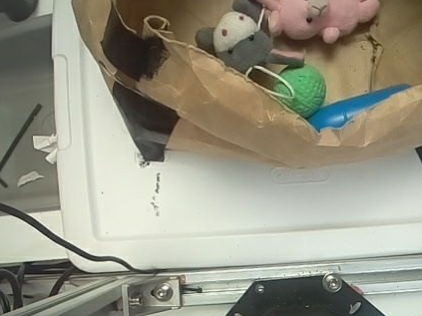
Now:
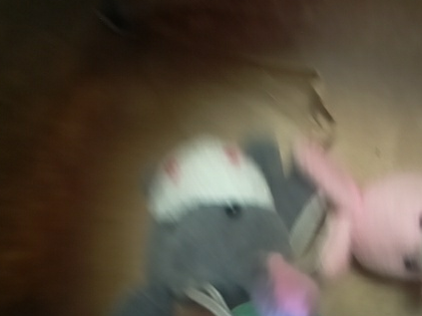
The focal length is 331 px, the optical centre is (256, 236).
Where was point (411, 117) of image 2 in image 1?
out of view
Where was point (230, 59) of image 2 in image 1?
out of view
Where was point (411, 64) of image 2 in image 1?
out of view
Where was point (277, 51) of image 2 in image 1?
out of view
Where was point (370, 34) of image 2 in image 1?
out of view
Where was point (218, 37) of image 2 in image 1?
out of view
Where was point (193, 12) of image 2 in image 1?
out of view
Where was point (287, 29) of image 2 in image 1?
out of view
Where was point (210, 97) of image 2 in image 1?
out of view
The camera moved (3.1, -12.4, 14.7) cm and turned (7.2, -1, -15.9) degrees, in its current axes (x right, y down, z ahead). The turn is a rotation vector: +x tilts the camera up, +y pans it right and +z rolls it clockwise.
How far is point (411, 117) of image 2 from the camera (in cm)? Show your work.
In image 1: out of view, so can't triangulate
Estimated depth ≈ 13.9 cm
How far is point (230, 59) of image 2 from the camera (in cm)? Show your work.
In image 1: out of view, so can't triangulate
Estimated depth ≈ 13.7 cm
